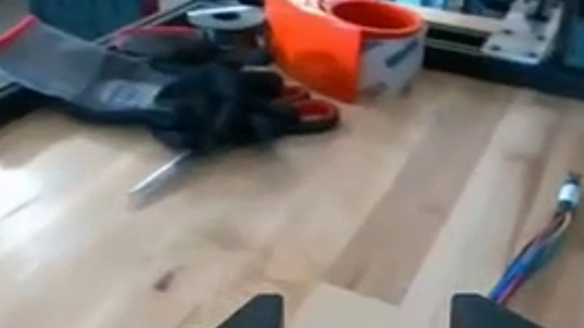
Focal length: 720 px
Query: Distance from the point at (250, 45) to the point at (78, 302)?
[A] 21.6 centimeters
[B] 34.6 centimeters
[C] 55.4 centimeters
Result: B
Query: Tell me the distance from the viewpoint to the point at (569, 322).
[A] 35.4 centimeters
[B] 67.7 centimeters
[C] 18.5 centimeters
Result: A
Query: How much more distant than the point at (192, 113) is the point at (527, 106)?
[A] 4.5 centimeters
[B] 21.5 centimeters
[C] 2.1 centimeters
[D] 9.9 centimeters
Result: D
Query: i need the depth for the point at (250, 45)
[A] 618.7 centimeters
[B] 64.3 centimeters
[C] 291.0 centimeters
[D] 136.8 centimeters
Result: B
